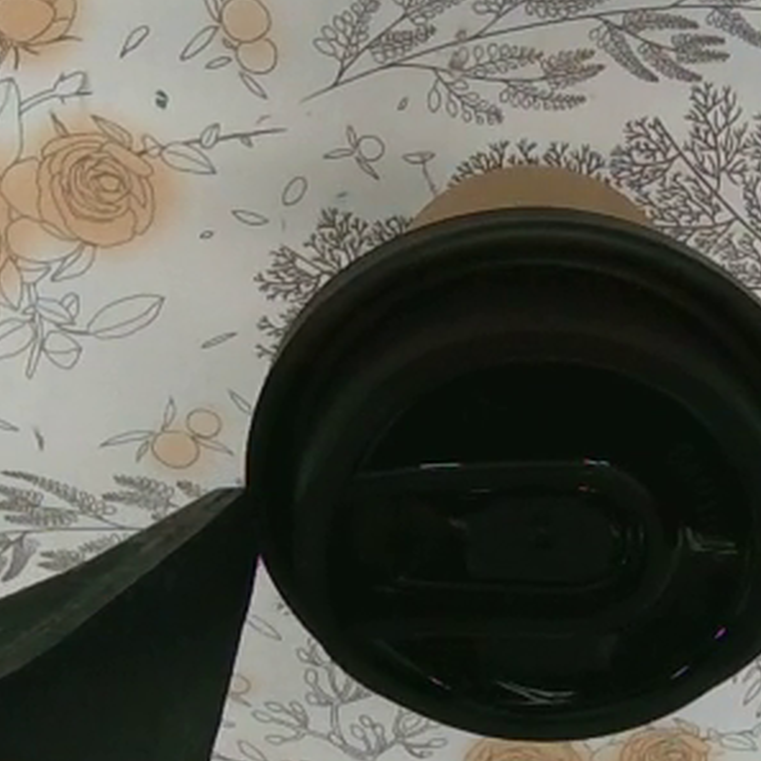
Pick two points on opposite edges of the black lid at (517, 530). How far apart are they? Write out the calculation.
Physical span ≈ 8.2 cm
Endpoints: (455, 723), (619, 221)
Span in the image = √((619 − 455)² + (723 − 221)²) = 528 px
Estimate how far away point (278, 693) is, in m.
0.29
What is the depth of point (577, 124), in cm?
22.1
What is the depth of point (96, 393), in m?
0.25
